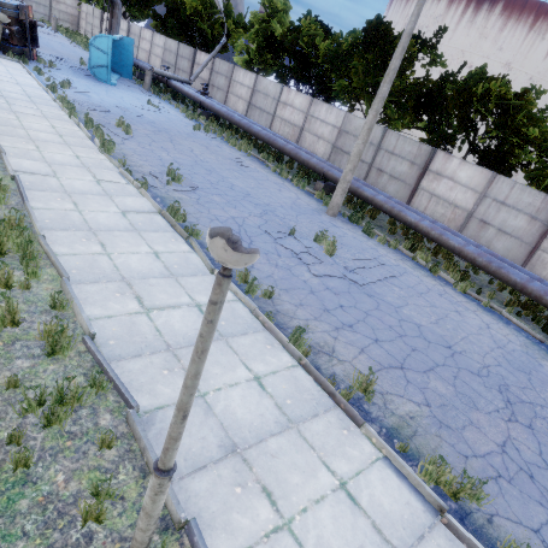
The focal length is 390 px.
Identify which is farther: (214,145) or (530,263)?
(214,145)

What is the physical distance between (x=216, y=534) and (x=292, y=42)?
102 ft

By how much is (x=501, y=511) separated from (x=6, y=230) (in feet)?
30.0

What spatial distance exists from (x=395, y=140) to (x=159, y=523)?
18927 millimetres

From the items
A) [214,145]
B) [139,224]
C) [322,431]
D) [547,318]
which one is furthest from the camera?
[214,145]

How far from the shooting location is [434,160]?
1765 cm

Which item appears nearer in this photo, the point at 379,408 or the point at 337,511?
the point at 337,511

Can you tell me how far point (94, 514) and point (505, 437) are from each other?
6809mm

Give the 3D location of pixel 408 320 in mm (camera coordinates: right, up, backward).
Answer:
(3479, -1209, -9827)

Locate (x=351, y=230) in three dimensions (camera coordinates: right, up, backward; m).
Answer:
(3.06, 1.71, -15.19)

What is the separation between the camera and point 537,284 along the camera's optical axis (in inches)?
488

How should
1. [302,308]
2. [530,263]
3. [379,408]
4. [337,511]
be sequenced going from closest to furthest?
[337,511] → [379,408] → [302,308] → [530,263]

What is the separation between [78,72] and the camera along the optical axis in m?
25.9

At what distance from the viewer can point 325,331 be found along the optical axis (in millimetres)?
8049

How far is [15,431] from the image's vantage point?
13.3 feet

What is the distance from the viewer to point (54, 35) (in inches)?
1600

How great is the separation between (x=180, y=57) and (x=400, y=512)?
122 feet

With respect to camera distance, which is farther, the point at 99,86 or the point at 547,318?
the point at 99,86

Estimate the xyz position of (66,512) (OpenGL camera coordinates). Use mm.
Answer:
(-1985, -2289, -3683)

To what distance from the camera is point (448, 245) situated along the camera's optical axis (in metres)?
14.4

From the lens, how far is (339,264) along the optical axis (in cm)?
1163

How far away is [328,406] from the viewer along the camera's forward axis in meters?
6.12

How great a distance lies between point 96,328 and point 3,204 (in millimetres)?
4172
